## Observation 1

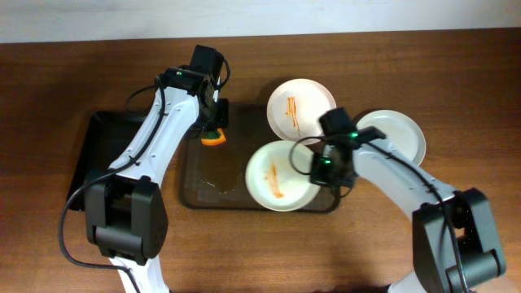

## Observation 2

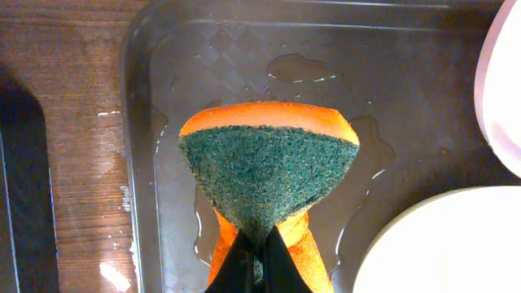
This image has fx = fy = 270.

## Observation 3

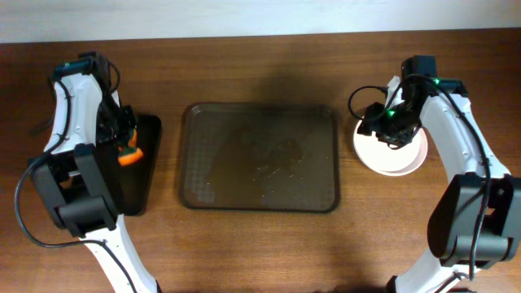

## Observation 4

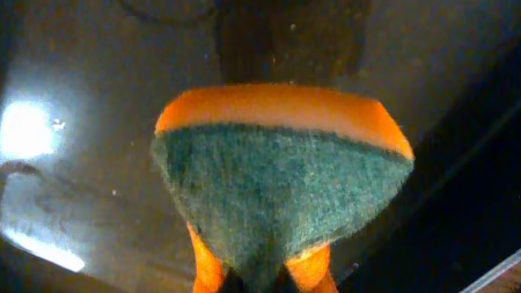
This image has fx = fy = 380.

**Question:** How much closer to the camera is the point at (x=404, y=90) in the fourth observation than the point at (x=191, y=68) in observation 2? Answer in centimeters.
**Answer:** 4.2 centimetres

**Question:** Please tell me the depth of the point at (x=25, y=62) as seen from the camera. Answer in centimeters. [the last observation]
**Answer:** approximately 14.8 centimetres

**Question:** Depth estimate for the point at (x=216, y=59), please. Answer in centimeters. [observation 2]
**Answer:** approximately 18.3 centimetres

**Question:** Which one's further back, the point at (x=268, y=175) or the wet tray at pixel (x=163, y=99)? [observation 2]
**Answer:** the wet tray at pixel (x=163, y=99)

